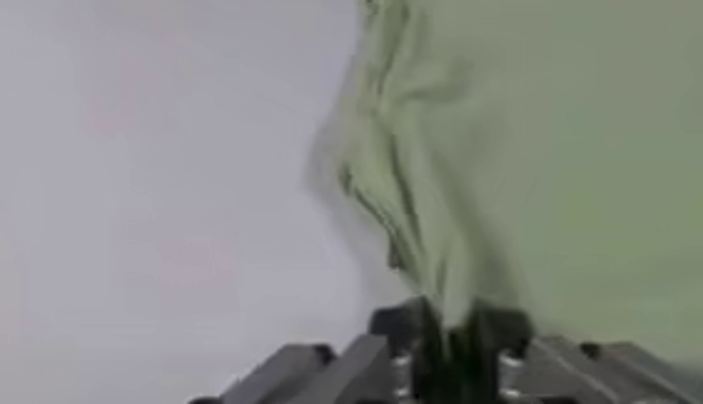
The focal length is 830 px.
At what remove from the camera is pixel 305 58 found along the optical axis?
1.208 ft

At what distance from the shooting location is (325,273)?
0.819 feet

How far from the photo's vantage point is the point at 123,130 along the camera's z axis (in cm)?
32.4

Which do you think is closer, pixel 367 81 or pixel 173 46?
pixel 367 81

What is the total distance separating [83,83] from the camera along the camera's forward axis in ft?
1.174

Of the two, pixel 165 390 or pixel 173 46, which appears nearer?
pixel 165 390

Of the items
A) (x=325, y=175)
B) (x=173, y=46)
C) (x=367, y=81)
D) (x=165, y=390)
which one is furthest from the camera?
(x=173, y=46)

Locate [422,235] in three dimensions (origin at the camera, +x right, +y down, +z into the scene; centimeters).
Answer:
(2.3, 1.0, 26.2)

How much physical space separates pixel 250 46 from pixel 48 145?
0.348 ft

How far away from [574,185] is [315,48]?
0.149 m

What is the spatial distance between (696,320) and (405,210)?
0.095 metres

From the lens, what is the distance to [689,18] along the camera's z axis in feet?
1.226

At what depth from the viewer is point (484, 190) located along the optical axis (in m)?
0.278

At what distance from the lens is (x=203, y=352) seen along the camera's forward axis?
0.743 ft

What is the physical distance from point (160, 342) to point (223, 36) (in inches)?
7.78

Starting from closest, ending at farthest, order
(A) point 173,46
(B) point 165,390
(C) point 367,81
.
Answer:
(B) point 165,390, (C) point 367,81, (A) point 173,46

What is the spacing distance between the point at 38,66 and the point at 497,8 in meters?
0.215

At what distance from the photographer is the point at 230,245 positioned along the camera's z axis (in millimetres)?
263

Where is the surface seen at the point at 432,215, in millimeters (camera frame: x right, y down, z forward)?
(26, 4, 264)

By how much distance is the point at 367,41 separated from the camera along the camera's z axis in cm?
36.7

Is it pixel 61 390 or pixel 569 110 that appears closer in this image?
pixel 61 390

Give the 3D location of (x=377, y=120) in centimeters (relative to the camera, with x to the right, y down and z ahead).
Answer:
(1.0, -3.1, 30.6)
